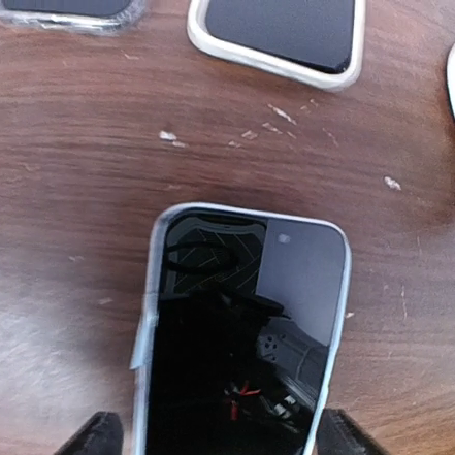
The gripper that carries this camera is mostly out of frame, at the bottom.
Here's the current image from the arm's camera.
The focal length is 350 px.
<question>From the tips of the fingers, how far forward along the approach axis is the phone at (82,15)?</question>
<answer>82 millimetres</answer>
